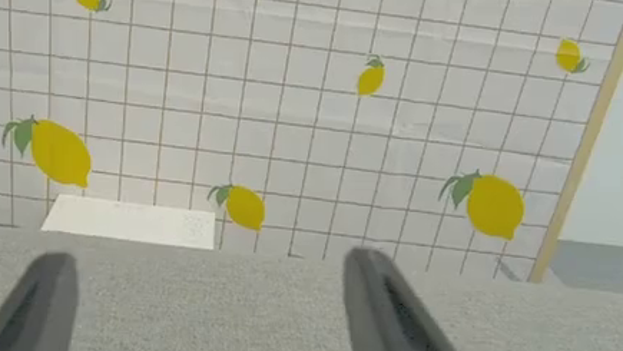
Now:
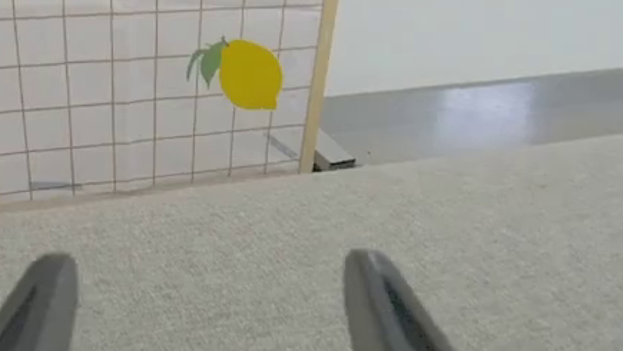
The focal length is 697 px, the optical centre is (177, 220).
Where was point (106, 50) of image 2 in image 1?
[378, 164]
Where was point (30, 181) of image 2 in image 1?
[289, 252]
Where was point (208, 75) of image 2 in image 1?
[457, 199]
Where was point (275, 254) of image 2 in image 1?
[515, 313]
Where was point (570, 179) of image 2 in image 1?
out of view
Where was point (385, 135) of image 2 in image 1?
[613, 287]
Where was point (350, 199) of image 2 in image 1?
[571, 296]
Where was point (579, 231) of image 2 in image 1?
out of view
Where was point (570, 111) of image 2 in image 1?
out of view
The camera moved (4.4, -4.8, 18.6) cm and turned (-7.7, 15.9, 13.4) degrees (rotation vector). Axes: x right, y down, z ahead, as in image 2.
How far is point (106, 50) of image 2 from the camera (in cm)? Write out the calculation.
Match in image 1: (378, 164)
Lens distortion: small
Corrected for the turn = (378, 164) rotated by (7.7, -15.9, -13.4) degrees = (154, 50)
Disparity in x = 154 - 106 = 48 px
Pixels from centre = 154 - 177 = -23 px
Depth = (focal length * move right - pixels from centre * move ahead) / disparity = (697 * 4.4 - (-23) * 18.6) / 48 = (3066.8 - (-427.8)) / 48 = 3494.6 / 48 = 72.8 cm
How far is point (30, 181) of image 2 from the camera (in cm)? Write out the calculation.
Match in image 1: (289, 252)
Lens distortion: small
Corrected for the turn = (289, 252) rotated by (7.7, -15.9, -13.4) degrees = (89, 154)
Disparity in x = 89 - 30 = 59 px
Pixels from centre = 89 - 177 = -88 px
Depth = (focal length * move right - pixels from centre * move ahead) / disparity = (697 * 4.4 - (-88) * 18.6) / 59 = (3066.8 - (-1636.8)) / 59 = 4703.6 / 59 = 79.7 cm
